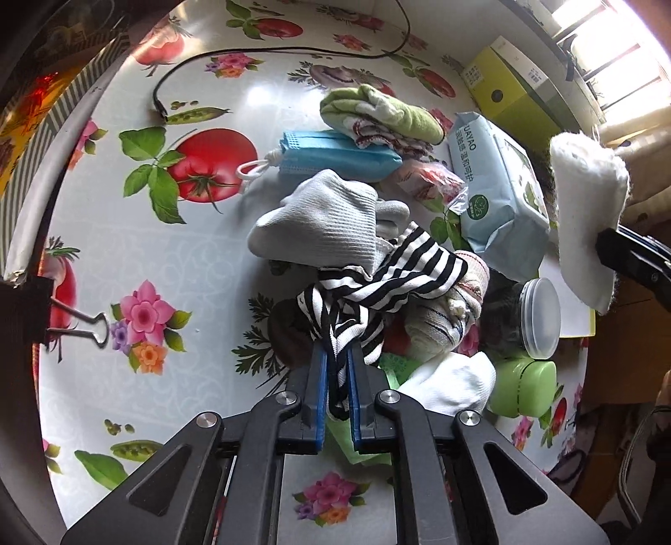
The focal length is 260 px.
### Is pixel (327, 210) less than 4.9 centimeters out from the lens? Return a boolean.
false

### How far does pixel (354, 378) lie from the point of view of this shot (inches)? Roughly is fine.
4 inches.

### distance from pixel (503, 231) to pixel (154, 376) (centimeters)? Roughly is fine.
Somewhere around 28 centimeters.

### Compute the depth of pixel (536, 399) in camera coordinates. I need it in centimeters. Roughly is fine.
Somewhere near 14 centimeters.

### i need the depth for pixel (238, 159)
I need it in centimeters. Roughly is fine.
Depth: 17 centimeters.

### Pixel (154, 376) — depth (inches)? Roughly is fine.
Approximately 5 inches.

